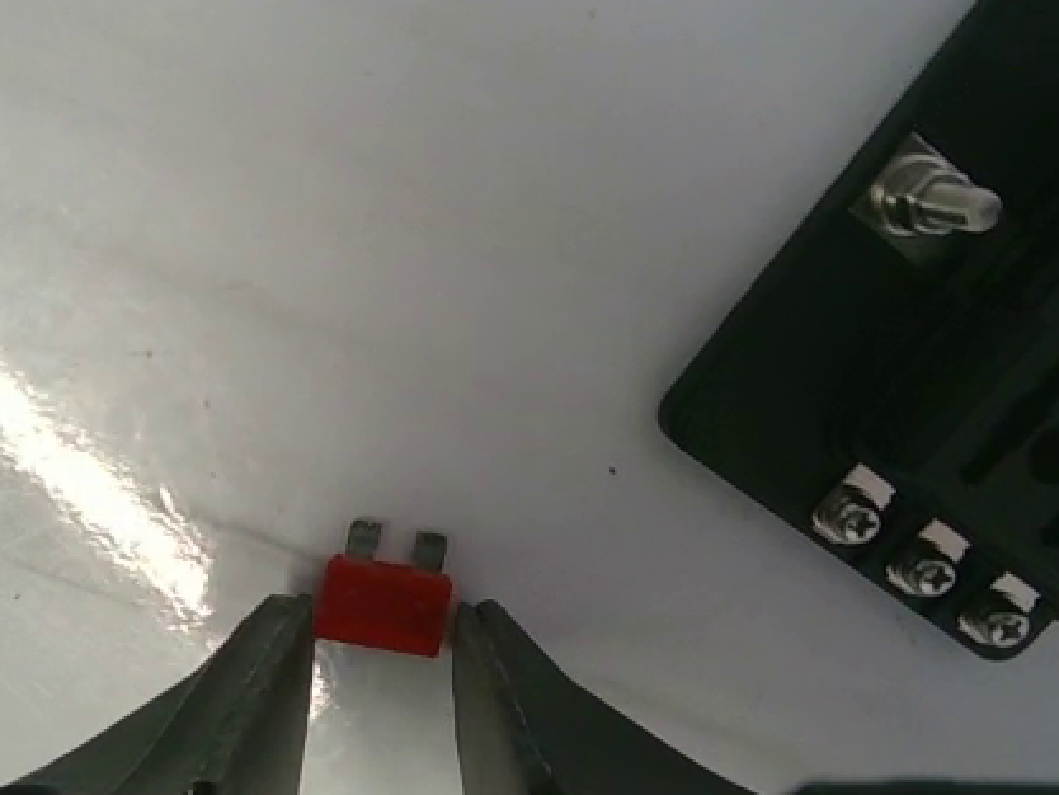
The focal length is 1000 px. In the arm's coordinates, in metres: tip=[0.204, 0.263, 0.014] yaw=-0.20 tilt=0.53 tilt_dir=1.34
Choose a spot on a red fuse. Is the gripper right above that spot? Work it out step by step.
Red fuse: pixel (374, 605)
Where the gripper would land: (362, 619)
Error right in the picture ≈ 0.001 m
Error up in the picture ≈ 0.003 m
Picture right, in the arm's axes = (cos(yaw), sin(yaw)) = (cos(-0.20), sin(-0.20)) = (0.980, -0.199)
Picture up, in the arm's axes = (-sin(yaw), cos(yaw)) = (0.199, 0.980)
Move = error right × picture right + error up × picture up = 0.001 × (0.980, -0.199) + 0.003 × (0.199, 0.980) = (0.002, 0.003) m
Goal = tip + move = (0.204, 0.263) + (0.002, 0.003) = (0.206, 0.266) m
Length of the move = √(0.002² + 0.003²) = 0.004 m
Lined up (within 0.02 m)? 0.004 < 0.02, so yes
